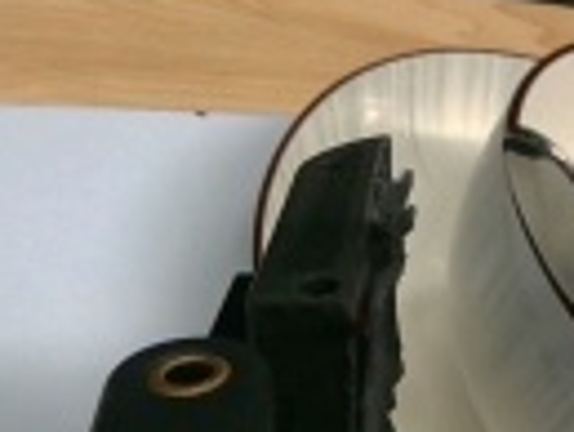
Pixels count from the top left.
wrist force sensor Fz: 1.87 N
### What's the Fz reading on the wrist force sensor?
1.87 N

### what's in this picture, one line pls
A close-up of a black gripper finger in front of pale, dark-rimmed bowls or cups, with a white surface and light wood behind.

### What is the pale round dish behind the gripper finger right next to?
another pale dark-rimmed dish

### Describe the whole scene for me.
A black gripper part with a ragged dark pad on one side reaches up from the bottom of the view. Behind it are pale, round, dark-rimmed dishes that look like bowls or cups, on a whitish surface. A strip of light wood grain runs across the top.

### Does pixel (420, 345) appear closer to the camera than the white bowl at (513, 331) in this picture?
No.

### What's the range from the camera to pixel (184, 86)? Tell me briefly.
287 mm or so.

